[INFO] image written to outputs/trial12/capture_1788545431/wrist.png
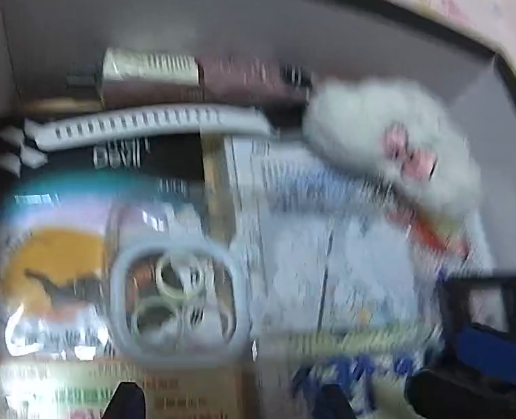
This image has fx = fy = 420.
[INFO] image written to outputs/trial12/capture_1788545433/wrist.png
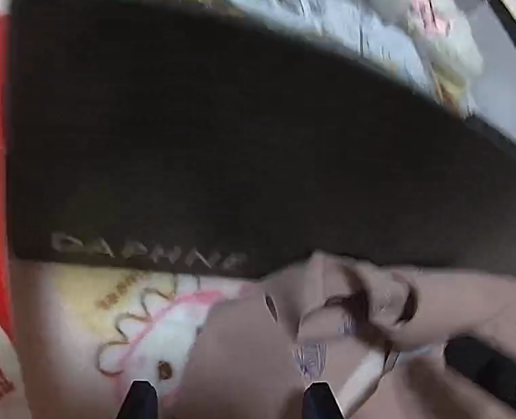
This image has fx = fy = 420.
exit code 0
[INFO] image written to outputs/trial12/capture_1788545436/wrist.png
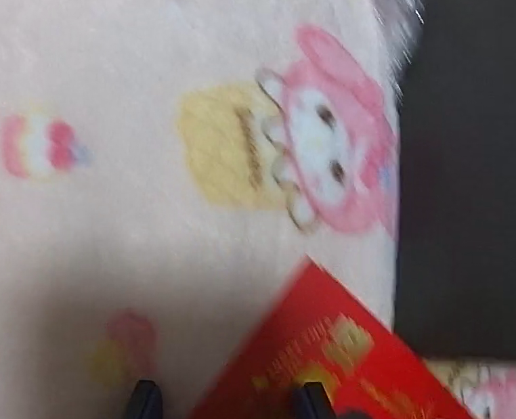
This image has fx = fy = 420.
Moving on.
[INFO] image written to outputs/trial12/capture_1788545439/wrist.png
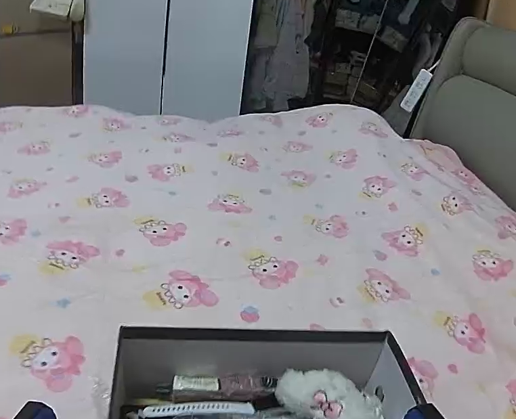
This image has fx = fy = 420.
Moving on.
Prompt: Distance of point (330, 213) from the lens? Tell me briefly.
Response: 86.1 centimeters.

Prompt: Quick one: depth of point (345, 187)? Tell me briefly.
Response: Close to 96.8 centimeters.

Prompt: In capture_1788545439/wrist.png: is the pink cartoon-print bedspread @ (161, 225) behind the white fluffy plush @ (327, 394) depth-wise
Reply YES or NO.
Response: YES

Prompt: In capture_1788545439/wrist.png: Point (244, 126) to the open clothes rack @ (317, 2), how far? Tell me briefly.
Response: The distance is about 106.5 centimeters.

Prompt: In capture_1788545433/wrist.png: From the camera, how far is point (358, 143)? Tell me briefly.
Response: About 9.9 centimeters from the camera.

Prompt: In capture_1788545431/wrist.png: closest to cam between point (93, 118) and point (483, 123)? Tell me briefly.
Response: Point (93, 118) is the nearer one.

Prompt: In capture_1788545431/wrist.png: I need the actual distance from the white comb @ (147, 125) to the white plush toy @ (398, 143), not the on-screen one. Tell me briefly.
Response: I get 12.2 centimeters.

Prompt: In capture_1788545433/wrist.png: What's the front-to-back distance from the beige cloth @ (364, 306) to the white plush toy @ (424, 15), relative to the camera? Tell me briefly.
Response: The white plush toy @ (424, 15) is 7.4 centimeters farther back.

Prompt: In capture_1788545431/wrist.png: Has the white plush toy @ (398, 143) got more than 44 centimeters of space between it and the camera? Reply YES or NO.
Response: NO

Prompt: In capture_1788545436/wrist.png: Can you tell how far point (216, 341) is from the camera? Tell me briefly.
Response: About 11.7 centimeters.

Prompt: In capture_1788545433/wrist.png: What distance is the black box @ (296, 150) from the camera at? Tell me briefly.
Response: 10.0 centimeters or so.

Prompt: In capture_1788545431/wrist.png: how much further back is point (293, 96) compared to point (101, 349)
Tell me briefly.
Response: Approximately 8.0 centimeters.

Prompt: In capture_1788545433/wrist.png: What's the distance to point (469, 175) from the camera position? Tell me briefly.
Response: It's 11.3 centimeters away.

